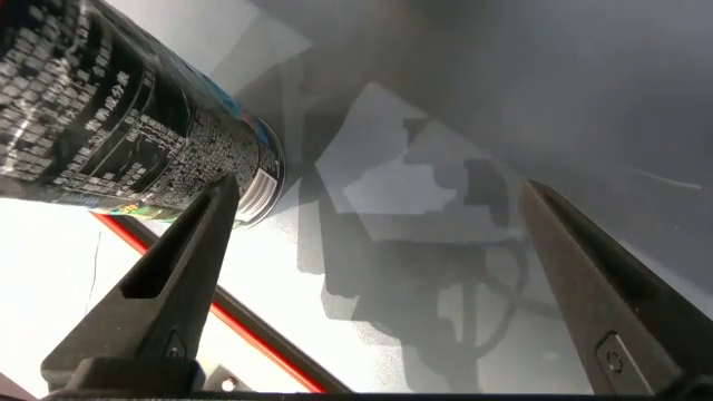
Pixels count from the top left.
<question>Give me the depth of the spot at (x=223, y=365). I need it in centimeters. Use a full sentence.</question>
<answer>The camera is separated from the spot at (x=223, y=365) by 20.0 centimeters.</answer>
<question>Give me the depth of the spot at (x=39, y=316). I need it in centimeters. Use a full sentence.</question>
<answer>The camera is separated from the spot at (x=39, y=316) by 21.4 centimeters.</answer>
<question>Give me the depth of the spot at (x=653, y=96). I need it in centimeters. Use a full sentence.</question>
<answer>The camera is separated from the spot at (x=653, y=96) by 22.2 centimeters.</answer>
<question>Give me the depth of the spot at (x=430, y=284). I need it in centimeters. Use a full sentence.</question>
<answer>The camera is separated from the spot at (x=430, y=284) by 20.5 centimeters.</answer>
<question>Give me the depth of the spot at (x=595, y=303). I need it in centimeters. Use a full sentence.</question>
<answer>The camera is separated from the spot at (x=595, y=303) by 8.4 centimeters.</answer>
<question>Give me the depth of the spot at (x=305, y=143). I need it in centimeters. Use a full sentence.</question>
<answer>The camera is separated from the spot at (x=305, y=143) by 22.5 centimeters.</answer>
